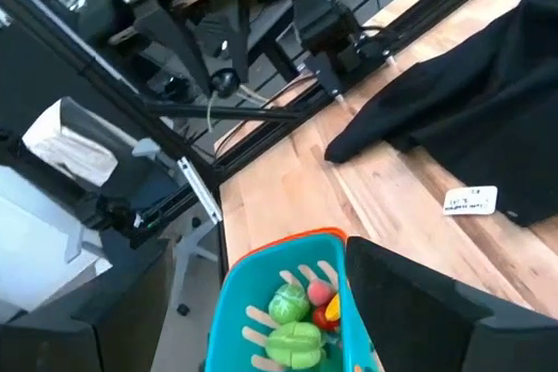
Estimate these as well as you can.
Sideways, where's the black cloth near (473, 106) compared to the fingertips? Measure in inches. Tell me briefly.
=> 11 inches to the right to line up with the black cloth near (473, 106).
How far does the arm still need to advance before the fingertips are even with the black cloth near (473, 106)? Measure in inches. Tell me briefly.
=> That'd be 13 inches.
